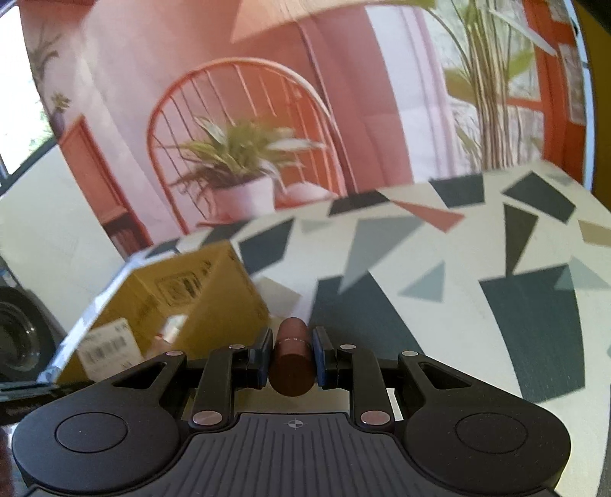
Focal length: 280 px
What distance separates the spot at <251, 281> from the camera? Tell me briefly. Close to 29.5 centimeters.
Tell me the distance between the camera and the spot at <359, 325>. Answer in a sentence. It's about 27.0 centimeters away.
Looking at this photo, what's the depth of the spot at <223, 73>? Tell me briefly. Around 41.3 centimeters.
How much farther from the camera is the spot at <382, 248> than the spot at <415, 399>? Tell me briefly. Around 28.9 centimeters deeper.
